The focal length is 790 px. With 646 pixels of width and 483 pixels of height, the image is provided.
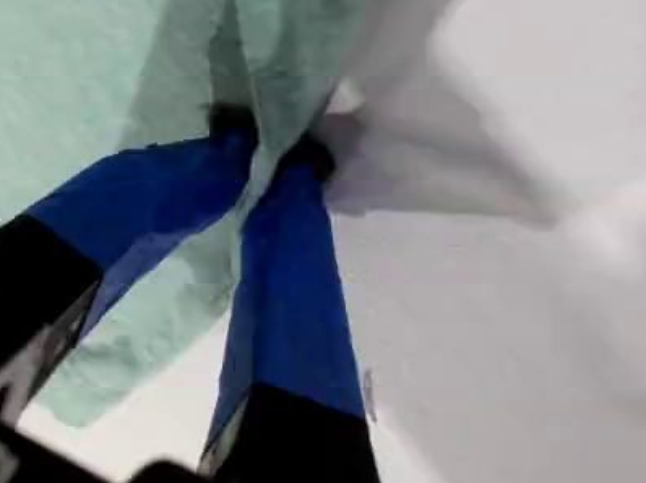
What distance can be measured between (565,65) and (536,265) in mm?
41

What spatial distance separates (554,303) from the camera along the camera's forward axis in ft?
0.55

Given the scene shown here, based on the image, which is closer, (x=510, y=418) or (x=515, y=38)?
(x=515, y=38)

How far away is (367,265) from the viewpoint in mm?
184

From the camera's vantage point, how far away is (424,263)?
17.8 centimetres

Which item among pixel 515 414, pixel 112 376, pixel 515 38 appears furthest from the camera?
pixel 112 376

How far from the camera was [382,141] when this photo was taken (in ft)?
0.55

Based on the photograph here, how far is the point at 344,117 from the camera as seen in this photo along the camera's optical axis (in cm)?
16.9

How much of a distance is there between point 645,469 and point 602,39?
0.09m

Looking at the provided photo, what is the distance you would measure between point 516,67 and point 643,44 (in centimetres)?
2.1

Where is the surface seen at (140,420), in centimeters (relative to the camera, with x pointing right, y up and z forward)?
(-5.8, -5.7, 25.0)

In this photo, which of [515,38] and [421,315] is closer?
[515,38]

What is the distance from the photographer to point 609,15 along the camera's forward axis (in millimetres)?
138

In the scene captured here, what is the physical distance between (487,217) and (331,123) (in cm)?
3.8

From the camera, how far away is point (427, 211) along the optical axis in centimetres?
17.2

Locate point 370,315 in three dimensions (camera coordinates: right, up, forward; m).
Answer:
(0.011, -0.018, 0.190)

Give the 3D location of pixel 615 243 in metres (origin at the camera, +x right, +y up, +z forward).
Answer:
(0.055, 0.000, 0.156)

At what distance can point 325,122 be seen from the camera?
0.562ft

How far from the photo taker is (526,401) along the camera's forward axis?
0.18 metres

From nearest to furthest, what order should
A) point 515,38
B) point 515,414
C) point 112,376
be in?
point 515,38
point 515,414
point 112,376

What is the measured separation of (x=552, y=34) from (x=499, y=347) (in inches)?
2.69
